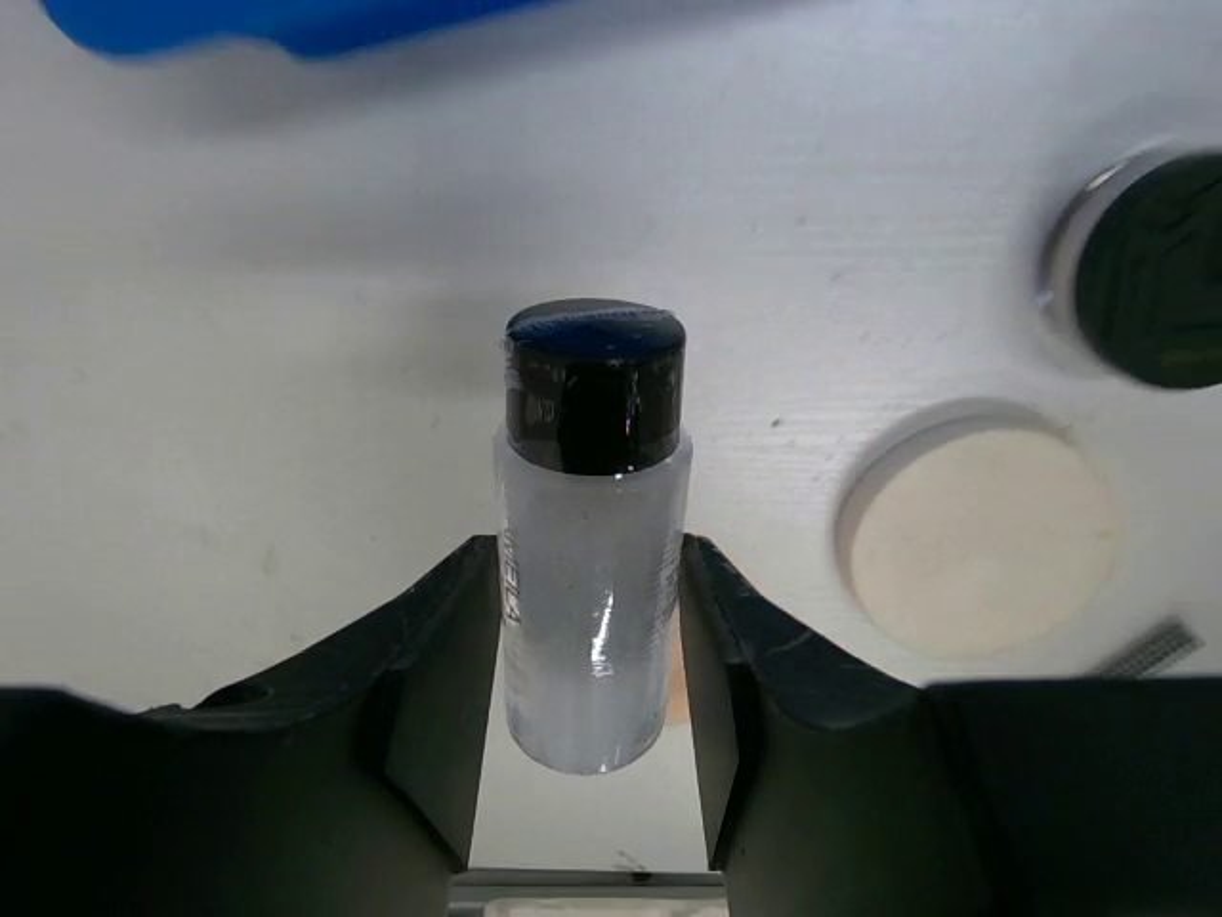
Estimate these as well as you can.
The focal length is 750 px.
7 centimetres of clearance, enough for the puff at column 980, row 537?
no
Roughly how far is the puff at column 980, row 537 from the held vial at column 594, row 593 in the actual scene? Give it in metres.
I'd say 0.181 metres.
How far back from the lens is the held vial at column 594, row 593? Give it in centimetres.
It's roughly 12.6 centimetres from the lens.
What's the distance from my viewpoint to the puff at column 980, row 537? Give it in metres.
Its depth is about 0.254 metres.
